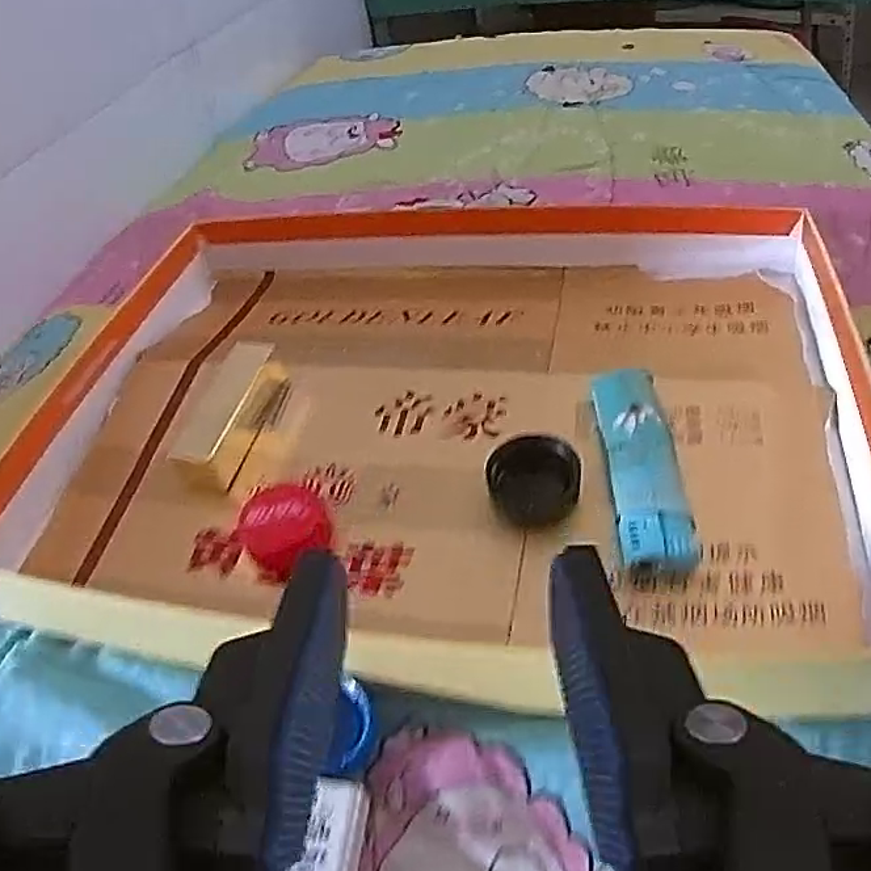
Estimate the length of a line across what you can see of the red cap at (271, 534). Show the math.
True size ≈ 3.2 cm
Edge pixels: (243, 553), (325, 499)
Size in the image = √((325 − 243)² + (553 − 499)²) = 98 px
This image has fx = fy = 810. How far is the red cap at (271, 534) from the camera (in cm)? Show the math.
Depth = focal length × true size ÷ size in the image = 810 × 3.2 ÷ 98 = 26.4 cm
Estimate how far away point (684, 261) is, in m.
0.353
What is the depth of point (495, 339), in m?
0.331
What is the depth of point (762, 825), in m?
0.062
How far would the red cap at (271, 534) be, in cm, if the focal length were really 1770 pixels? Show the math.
Depth = focal length × true size ÷ size in the image = 1770 × 3.2 ÷ 98 = 57.8 cm
